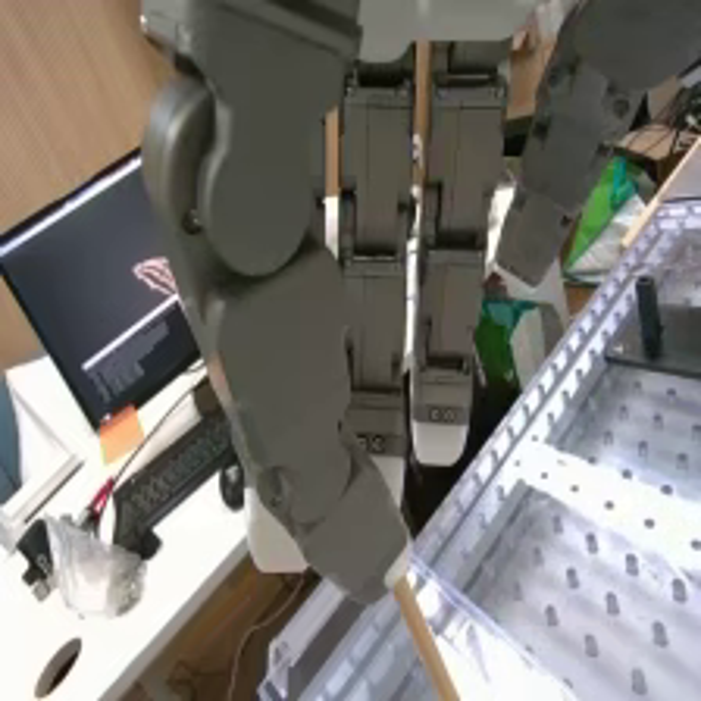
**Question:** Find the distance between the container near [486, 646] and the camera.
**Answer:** It's 0.233m away.

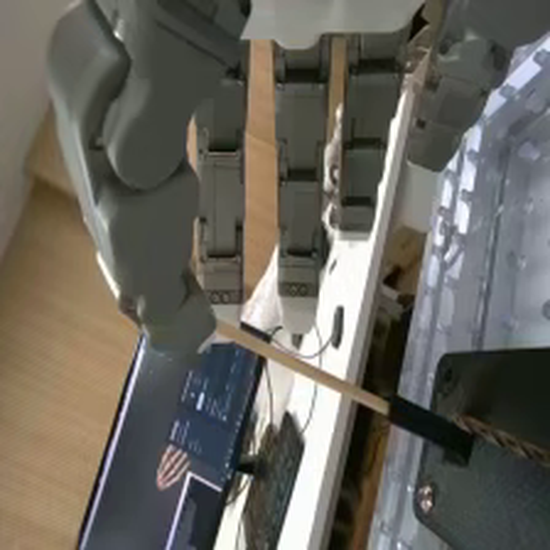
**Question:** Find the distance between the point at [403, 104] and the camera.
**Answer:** It's 0.644m away.

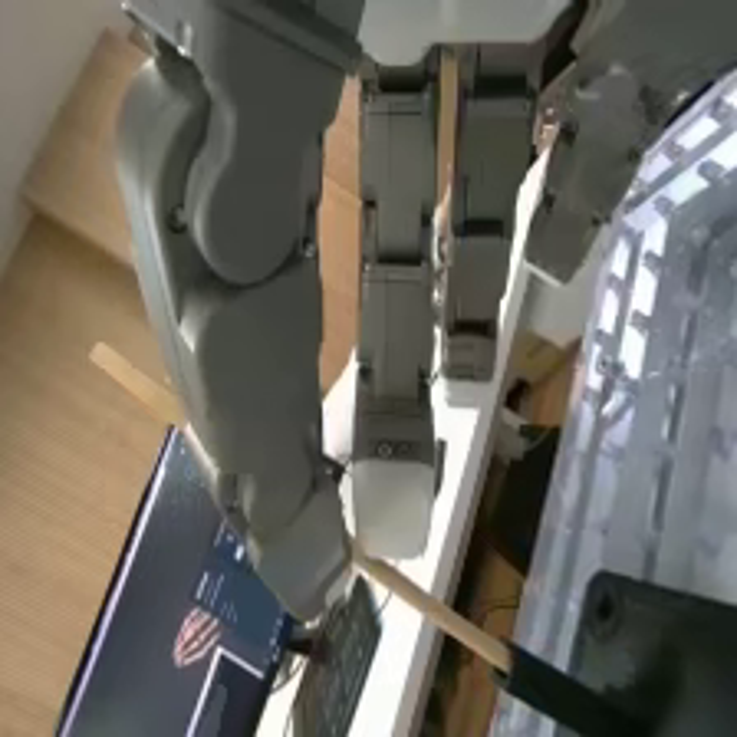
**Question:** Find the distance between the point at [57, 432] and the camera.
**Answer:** It's 2.325m away.

